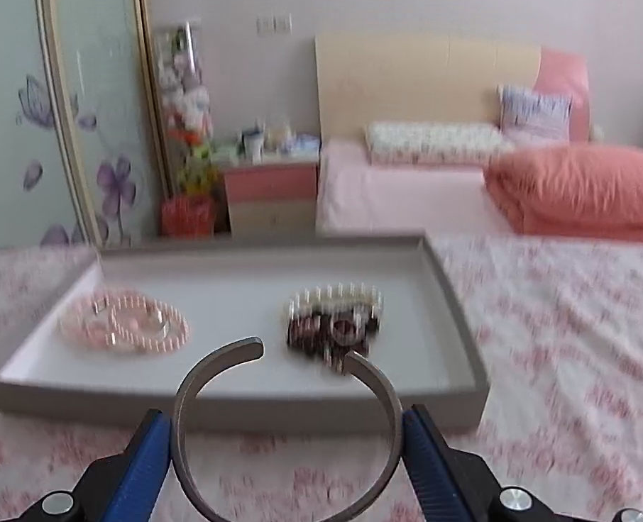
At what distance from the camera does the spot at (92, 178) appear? Somewhere near 158.7 cm.
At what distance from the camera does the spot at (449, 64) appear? Somewhere near 199.7 cm.
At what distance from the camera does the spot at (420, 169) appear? Somewhere near 174.2 cm.
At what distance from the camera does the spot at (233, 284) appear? Somewhere near 38.8 cm.
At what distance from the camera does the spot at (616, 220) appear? Somewhere near 102.1 cm.
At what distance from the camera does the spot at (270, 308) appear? Somewhere near 34.9 cm.
